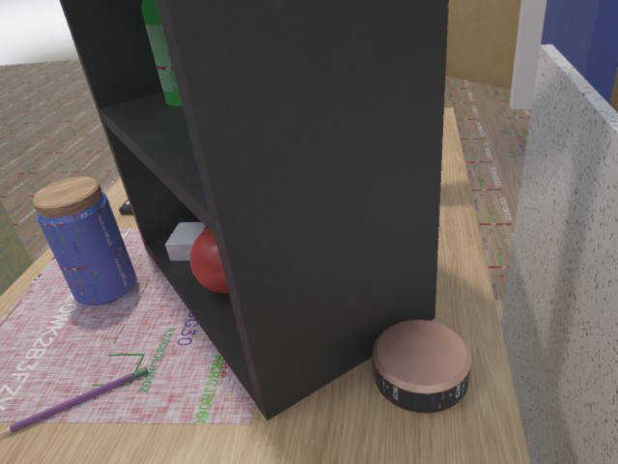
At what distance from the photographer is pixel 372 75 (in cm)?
34.5

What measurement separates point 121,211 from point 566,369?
0.735 m

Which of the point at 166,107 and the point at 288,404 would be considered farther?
the point at 166,107

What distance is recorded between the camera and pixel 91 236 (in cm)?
54.7

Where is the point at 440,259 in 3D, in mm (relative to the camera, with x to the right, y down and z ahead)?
(159, 33, 602)

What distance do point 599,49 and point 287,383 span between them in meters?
1.818

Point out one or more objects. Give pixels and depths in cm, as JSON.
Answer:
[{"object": "block", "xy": [183, 240], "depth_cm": 61.7}, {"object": "pencil", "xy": [74, 401], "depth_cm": 47.1}]

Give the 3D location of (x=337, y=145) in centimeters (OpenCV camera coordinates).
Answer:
(2.0, -6.1, 35.3)

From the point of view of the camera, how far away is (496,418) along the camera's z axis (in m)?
0.417

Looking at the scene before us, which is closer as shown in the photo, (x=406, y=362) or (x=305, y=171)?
(x=305, y=171)

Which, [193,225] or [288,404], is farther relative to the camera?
[193,225]

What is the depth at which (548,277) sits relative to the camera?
877mm

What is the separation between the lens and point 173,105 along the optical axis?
54.8 centimetres

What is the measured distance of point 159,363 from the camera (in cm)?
50.7

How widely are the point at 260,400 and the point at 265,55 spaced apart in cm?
28.3

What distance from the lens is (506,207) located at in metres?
1.999

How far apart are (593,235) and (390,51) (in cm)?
47.6

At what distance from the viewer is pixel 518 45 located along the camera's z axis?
2.663m
